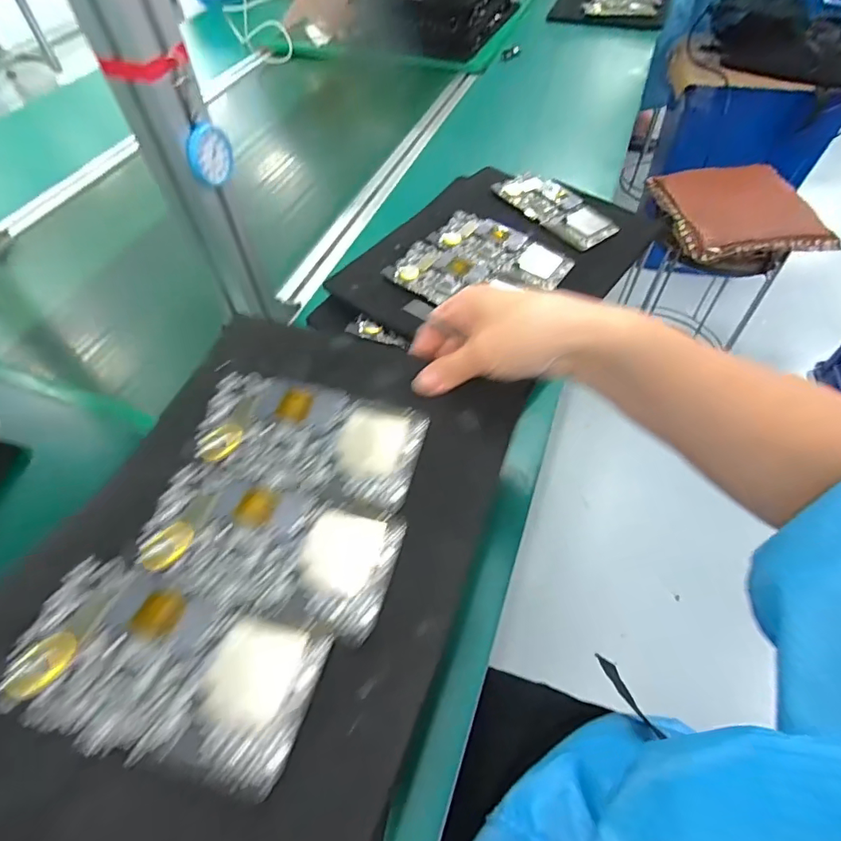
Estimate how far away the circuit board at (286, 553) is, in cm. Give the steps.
Edge pixels: (150, 518), (386, 592)
True span: about 14.9 cm
Span in the image = sqrt((386 - 150)^2 + (592 - 518)^2) = 247 px
Focal length: about 480 px
Distance from the camera = focal length * true span / span in the image = 480 * 14.9 / 247 = 29.0 cm
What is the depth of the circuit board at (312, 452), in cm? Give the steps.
Edge pixels: (204, 416), (415, 464)
True span: about 14.7 cm
Span in the image = sqrt((415 - 204)^2 + (464 - 416)^2) = 216 px
Distance from the camera = focal length * true span / span in the image = 480 * 14.7 / 216 = 32.7 cm
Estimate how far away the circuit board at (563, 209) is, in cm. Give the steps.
Edge pixels: (507, 179), (603, 242)
True span: about 14.2 cm
Span in the image = sqrt((603 - 507)^2 + (242 - 179)^2) = 115 px
Distance from the camera = focal length * true span / span in the image = 480 * 14.2 / 115 = 59.3 cm
